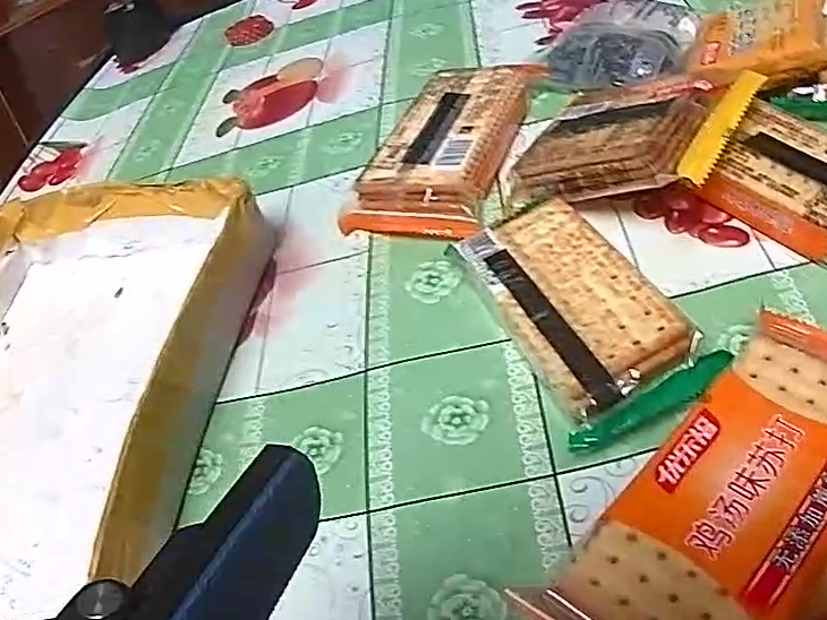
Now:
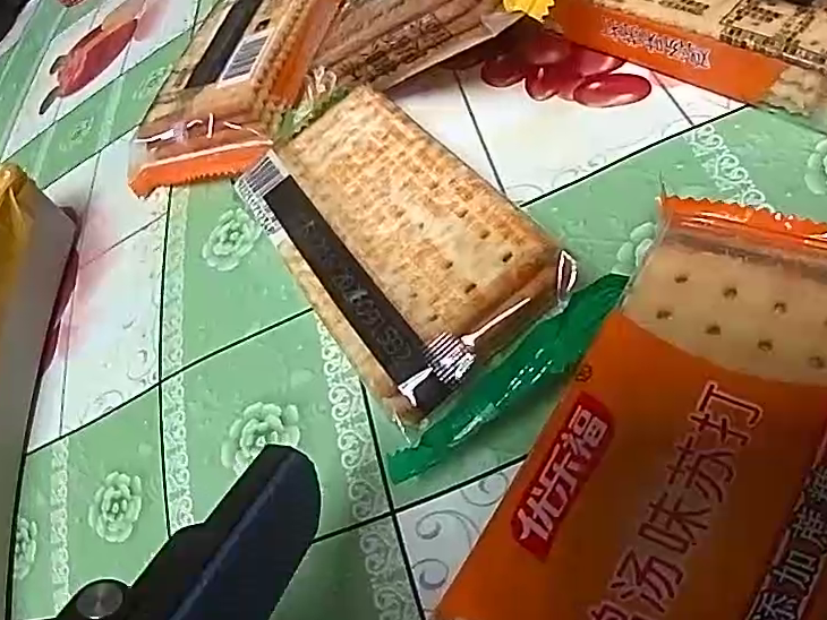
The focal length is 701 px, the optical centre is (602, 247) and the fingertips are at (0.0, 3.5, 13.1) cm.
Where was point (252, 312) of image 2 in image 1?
[452, 335]
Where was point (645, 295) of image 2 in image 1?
[745, 364]
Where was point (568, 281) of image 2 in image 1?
[695, 349]
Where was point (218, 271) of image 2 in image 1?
[421, 302]
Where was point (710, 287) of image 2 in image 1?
[783, 365]
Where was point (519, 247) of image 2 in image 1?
[669, 324]
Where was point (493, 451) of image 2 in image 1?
[628, 445]
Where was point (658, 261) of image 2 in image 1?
[755, 347]
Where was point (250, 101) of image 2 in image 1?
[460, 186]
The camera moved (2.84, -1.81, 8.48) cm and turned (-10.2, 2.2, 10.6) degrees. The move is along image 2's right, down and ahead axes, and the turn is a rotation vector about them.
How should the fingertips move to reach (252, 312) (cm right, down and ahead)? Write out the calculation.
Same point in image 1: (452, 335)
Lens distortion: too large to triangulate
Estimated depth: about 16.2 cm
Right of the camera: about -8.9 cm
Down from the camera: about 1.7 cm
From the fingertips = (right, down, depth) - fingertips = (-8.9, 1.7, 16.2) - (0.0, 3.5, 13.1) = (-8.9, -1.8, 3.1) cm
Between the fingers? no
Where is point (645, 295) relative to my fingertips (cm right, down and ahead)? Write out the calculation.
Same point in image 1: (745, 364)
Lens distortion: small
With the camera's turn undone = (745, 364) rotated by (10.2, -2.2, -10.6) degrees = (723, 213)
Shift in y = 213 - 295 = -82 px
Pixels from centre = 213 - 247 = -34 px
Depth = (focal length * move down - pixels from centre * move ahead) / shift = (701 * (-1.81) - (-34) * 8.48) / (-82) = (-1268.81 - (-288.32)) / (-82) = -980.49 / (-82) = 12.0 cm
Right of the camera = (x - centre x) * depth / focal length = (645 - 602) * 12.0 / 701 = 0.7 cm
Down from the camera = (y - centre y) * depth / focal length = (295 - 247) * 12.0 / 701 = 0.8 cm
From the fingertips = (right, down, depth) - fingertips = (0.7, 0.8, 12.0) - (0.0, 3.5, 13.1) = (0.7, -2.7, -1.1) cm
Between the fingers? no
